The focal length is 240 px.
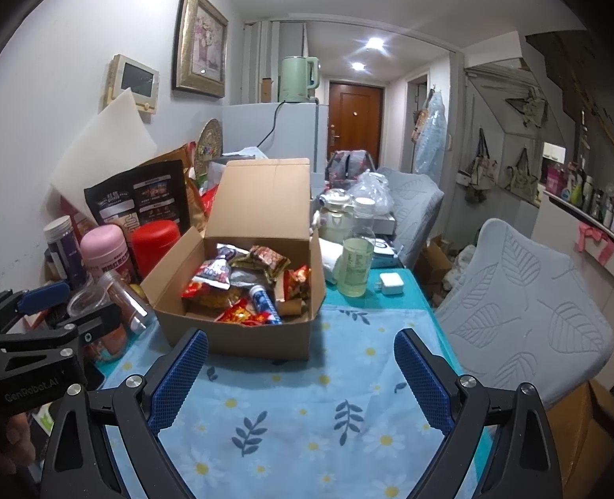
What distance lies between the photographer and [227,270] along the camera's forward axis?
0.400 m

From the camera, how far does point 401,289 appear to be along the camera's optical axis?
1.591ft

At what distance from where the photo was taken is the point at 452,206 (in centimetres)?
179.8

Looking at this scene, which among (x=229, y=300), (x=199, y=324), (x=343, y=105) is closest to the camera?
(x=199, y=324)

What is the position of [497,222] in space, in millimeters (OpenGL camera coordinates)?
(445, 69, -439)

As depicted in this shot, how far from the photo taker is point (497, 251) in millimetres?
427

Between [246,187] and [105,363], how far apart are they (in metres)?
0.487

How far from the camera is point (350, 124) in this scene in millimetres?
3568

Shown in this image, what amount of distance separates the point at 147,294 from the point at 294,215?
33.5 cm

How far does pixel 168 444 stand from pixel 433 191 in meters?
0.856

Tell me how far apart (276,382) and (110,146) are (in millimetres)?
628

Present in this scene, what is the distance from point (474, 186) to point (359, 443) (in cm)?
208.6

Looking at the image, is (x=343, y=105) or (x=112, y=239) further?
(x=343, y=105)

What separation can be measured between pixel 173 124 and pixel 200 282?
2.251 ft

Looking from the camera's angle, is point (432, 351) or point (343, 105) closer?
point (432, 351)

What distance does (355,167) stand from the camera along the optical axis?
806mm

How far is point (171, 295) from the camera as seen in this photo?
35.2cm

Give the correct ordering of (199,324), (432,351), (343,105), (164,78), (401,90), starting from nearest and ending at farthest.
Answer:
(199,324) → (432,351) → (164,78) → (401,90) → (343,105)

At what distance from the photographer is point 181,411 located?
0.773ft

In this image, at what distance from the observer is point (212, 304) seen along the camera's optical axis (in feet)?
1.358

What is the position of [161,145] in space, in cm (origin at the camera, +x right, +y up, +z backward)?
(-50.2, 36.9, -68.0)

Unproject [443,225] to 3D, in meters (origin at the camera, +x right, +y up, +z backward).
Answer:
(1.187, 0.223, -1.874)
